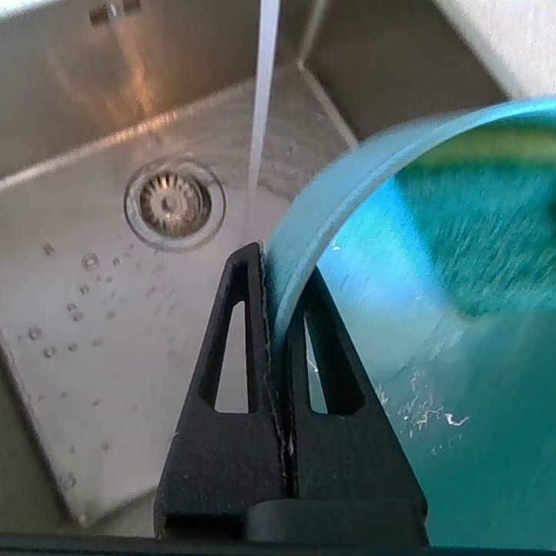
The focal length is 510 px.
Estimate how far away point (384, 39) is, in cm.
51.2
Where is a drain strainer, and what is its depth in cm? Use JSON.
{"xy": [175, 198], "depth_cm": 60.8}
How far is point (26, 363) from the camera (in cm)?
52.8
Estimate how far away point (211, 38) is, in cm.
54.8
